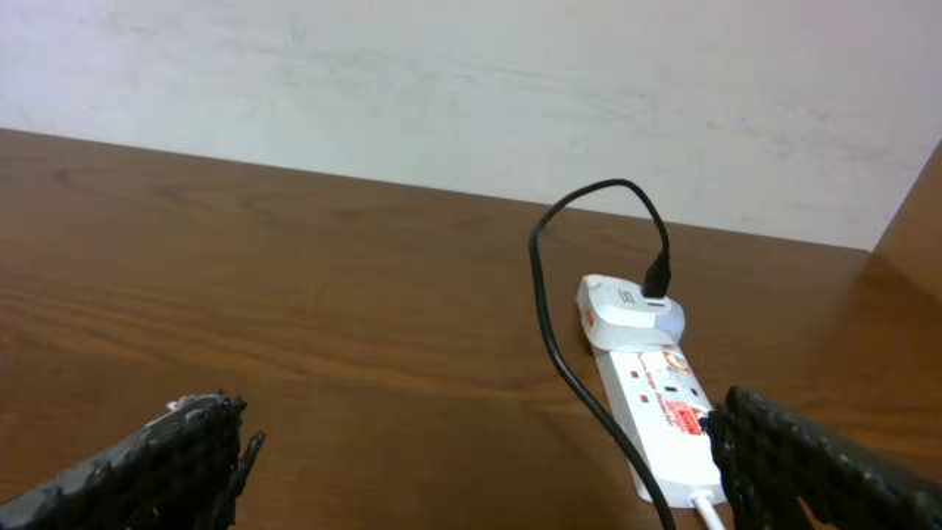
1. Operator check: the white adapter located at [633, 324] left or right of TCP? Answer in a sentence.
The side of the gripper that the white adapter located at [633, 324] is on is the right.
2. Along the approach vector, what's the offset from the TCP to the white adapter located at [633, 324]? Answer in a sentence.
The forward distance from the fingertips along the approach axis to the white adapter located at [633, 324] is 21.6 cm.
